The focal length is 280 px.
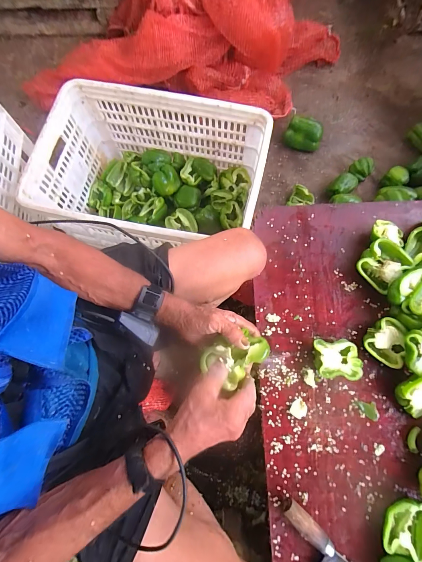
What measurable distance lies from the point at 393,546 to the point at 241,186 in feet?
2.870

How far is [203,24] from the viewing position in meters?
1.091

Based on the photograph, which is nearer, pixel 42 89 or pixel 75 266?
pixel 75 266

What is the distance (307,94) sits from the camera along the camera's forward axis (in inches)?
53.07

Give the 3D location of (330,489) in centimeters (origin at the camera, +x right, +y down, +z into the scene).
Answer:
(20.7, 36.2, 48.6)

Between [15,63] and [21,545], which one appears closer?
[21,545]

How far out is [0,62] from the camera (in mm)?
1225

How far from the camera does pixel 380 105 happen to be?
1179 millimetres

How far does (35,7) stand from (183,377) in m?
1.616

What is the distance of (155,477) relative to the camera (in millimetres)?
344

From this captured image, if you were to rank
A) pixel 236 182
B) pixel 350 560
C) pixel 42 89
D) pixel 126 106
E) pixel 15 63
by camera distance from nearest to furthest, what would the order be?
pixel 350 560 → pixel 126 106 → pixel 236 182 → pixel 42 89 → pixel 15 63

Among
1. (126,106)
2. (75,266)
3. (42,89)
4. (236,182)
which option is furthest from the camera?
(42,89)

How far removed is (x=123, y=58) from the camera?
1.062 m

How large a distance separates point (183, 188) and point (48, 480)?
2.491ft

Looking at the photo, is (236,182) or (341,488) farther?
(236,182)

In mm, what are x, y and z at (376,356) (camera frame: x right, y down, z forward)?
(296, 136, 502)

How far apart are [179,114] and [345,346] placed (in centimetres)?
69.7

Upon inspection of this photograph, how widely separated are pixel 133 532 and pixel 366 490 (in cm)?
38.4

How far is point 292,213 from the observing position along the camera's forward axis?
0.594 m

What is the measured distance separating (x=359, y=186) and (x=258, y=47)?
0.662 meters

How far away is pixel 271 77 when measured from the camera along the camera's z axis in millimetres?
1222

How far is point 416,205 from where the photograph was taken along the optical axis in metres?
0.597

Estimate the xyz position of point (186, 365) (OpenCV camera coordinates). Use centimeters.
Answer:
(-6.8, 23.6, 77.9)
